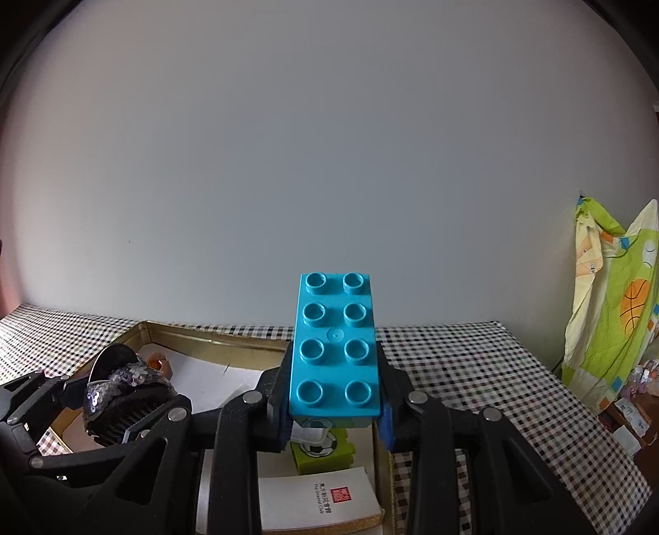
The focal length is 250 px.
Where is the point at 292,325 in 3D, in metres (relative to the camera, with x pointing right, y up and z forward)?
(-0.057, -0.060, 0.360)

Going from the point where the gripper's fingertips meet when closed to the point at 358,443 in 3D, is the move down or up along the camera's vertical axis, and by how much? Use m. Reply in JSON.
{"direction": "down", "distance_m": 0.100}

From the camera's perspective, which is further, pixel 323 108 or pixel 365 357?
pixel 323 108

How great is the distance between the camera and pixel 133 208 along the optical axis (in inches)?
10.70

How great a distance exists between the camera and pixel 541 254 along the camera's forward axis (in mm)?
376

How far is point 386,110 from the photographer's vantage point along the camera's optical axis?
268mm

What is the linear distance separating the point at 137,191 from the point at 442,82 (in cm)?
46.7

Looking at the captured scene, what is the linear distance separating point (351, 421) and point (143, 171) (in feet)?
1.253

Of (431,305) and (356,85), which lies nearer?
(356,85)

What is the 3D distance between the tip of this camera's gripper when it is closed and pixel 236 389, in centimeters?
15.8

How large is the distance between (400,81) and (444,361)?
0.381 metres

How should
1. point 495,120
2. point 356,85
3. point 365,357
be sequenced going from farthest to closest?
point 495,120 → point 356,85 → point 365,357

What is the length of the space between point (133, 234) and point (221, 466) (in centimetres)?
37.5

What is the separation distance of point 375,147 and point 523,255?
1.089 ft

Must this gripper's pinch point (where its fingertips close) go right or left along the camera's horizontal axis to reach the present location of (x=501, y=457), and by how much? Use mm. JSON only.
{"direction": "right", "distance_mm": 46}

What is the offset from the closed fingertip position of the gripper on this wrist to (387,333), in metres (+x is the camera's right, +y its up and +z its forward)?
(0.081, -0.038, 0.236)

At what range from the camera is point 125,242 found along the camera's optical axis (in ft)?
0.936

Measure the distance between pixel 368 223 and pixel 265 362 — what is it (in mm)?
213

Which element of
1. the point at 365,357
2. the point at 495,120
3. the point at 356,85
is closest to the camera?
the point at 365,357

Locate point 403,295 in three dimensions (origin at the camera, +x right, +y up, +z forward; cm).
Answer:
(10.5, -1.7, 36.4)

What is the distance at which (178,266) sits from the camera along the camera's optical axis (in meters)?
0.311

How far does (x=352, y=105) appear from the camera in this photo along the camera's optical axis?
262 mm

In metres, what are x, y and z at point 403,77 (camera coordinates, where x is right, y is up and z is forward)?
(0.096, 0.280, 0.249)

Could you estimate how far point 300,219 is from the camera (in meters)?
0.310

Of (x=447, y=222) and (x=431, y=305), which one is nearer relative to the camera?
(x=447, y=222)

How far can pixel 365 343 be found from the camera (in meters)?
0.097

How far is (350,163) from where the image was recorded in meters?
0.291
